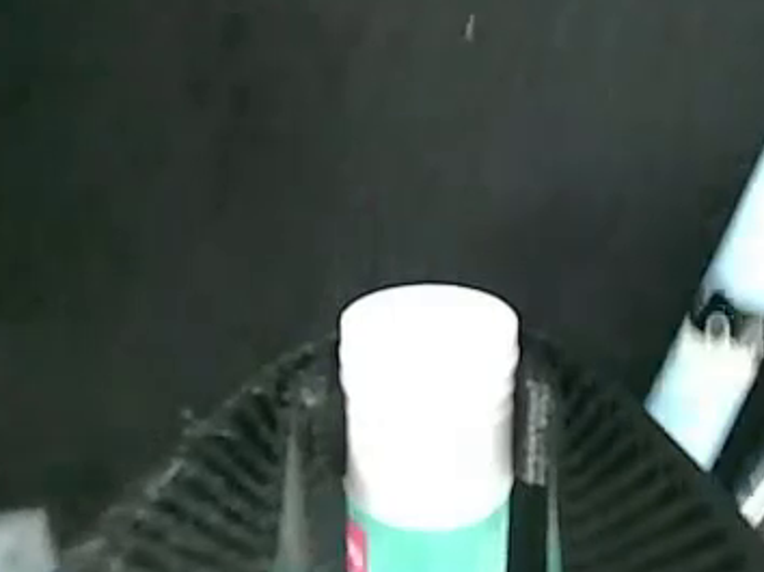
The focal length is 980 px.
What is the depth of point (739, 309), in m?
0.14
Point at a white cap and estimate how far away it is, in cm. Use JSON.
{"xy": [428, 350], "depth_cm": 12.3}
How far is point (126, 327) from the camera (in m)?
0.14
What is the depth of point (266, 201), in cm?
13.6
